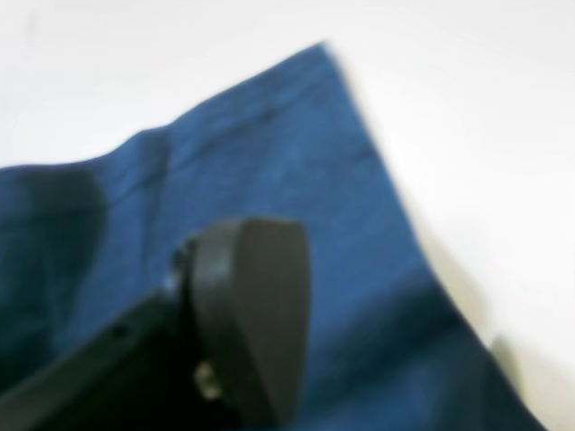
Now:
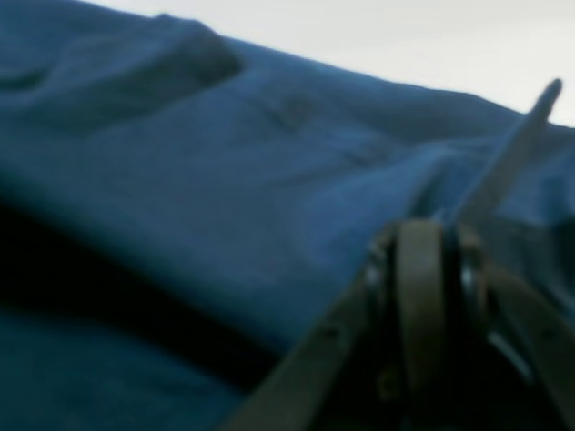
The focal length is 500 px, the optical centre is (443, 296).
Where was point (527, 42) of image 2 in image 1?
out of view
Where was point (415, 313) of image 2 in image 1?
moved
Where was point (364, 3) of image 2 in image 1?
out of view
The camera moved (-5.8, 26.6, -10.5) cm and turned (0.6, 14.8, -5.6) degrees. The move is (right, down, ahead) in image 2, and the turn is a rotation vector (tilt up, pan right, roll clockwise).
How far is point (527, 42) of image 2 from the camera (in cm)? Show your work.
Same point in image 1: out of view, so can't triangulate
Depth by eye ≈ 23.6 cm
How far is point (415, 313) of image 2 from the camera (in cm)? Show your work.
Same point in image 1: it moved, so can't triangulate
Depth by eye ≈ 9.8 cm
